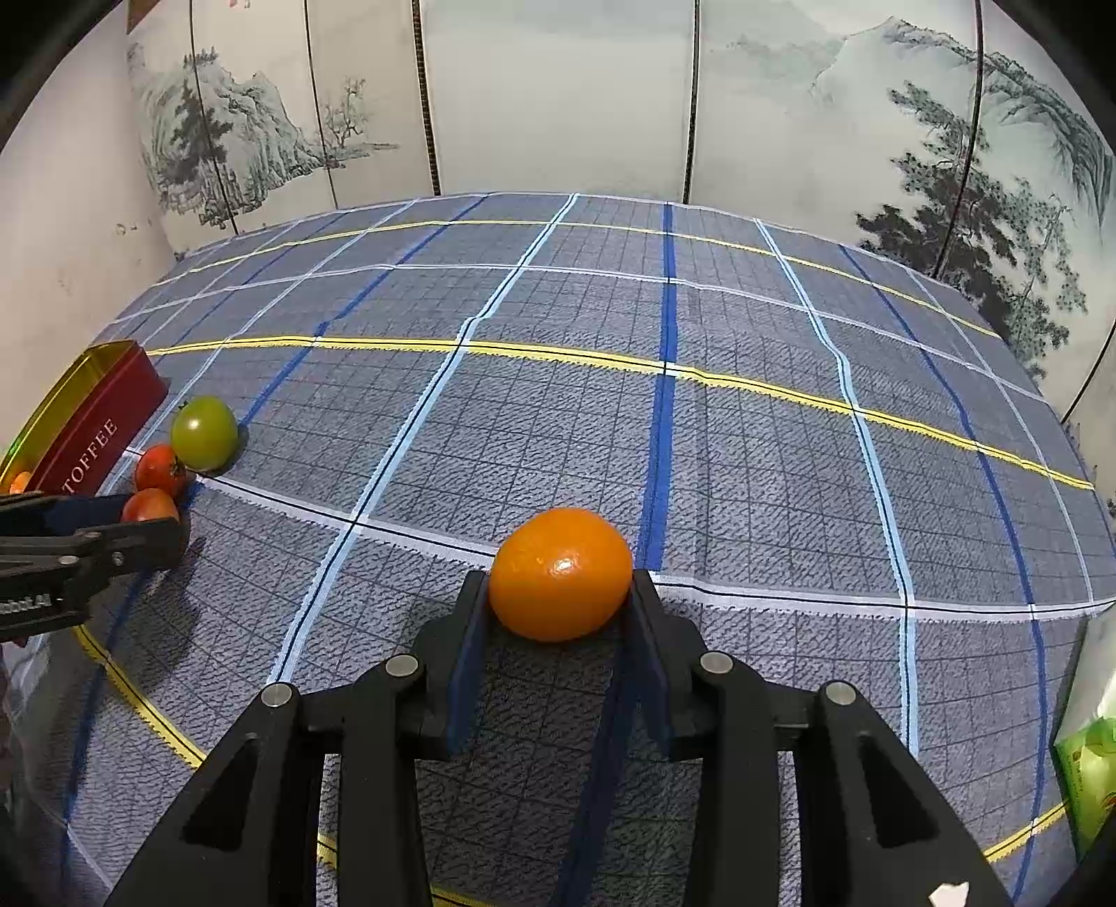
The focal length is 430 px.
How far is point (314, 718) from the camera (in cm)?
6.3
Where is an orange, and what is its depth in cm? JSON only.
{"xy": [559, 578], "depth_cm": 9.9}
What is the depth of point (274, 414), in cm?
18.7
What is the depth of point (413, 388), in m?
0.193
